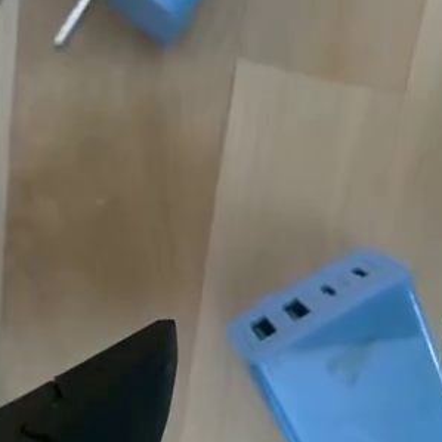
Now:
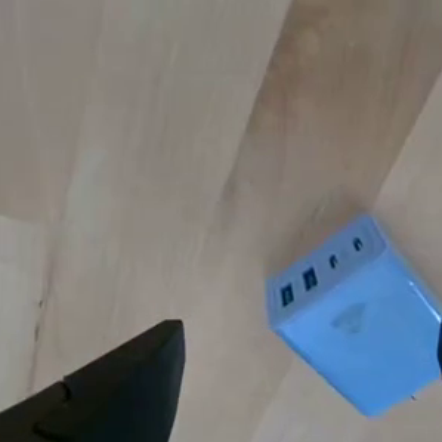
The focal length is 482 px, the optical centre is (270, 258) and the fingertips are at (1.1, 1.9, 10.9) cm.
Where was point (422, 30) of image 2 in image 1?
[174, 170]
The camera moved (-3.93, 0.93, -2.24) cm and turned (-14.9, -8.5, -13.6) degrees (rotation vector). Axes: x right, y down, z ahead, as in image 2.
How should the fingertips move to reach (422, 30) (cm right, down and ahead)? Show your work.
Same point in image 1: (174, 170)
Lens distortion: small
Without the rotation = (174, 170) rotated by (14.9, 8.5, 13.6) degrees = (282, 21)
Shift in x = 282 - 422 = -140 px
Pixels from centre = 282 - 270 = 12 px
Depth = (focal length · move right - pixels from centre · move ahead) / shift = (482 · (-3.93) - 12 · (-2.24)) / (-140) = (-1894.26 - (-26.88)) / (-140) = -1867.38 / (-140) = 13.3 cm
Right of the camera = (x - centre x) · depth / focal length = (422 - 270) · 13.3 / 482 = 4.2 cm
Down from the camera = (y - centre y) · depth / focal length = (30 - 258) · 13.3 / 482 = -6.3 cm
Offset = (right, down, depth) - fingertips = (4.2, -6.3, 13.3) - (1.1, 1.9, 10.9) = (3.1, -8.2, 2.4) cm
Would the fingertips close on that exact spot? no
